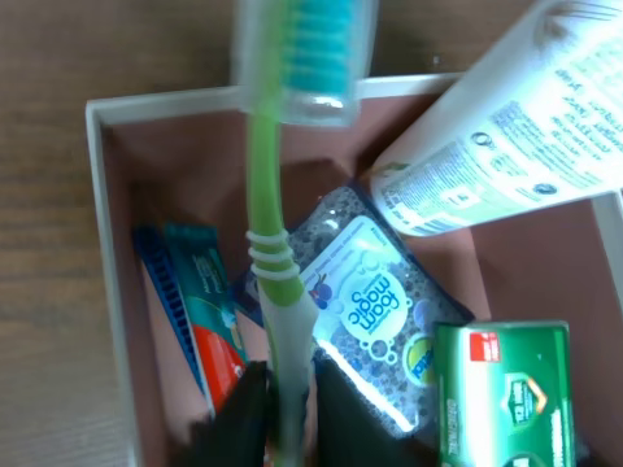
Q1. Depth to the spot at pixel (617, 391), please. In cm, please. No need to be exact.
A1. 18cm.

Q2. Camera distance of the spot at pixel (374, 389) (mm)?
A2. 181mm.

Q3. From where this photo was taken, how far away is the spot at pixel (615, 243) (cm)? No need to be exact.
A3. 17cm.

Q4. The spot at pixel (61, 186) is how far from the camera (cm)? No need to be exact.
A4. 20cm.

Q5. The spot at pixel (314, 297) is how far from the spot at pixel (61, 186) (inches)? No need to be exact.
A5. 5in.

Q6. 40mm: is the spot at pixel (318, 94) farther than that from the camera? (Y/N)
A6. Y.

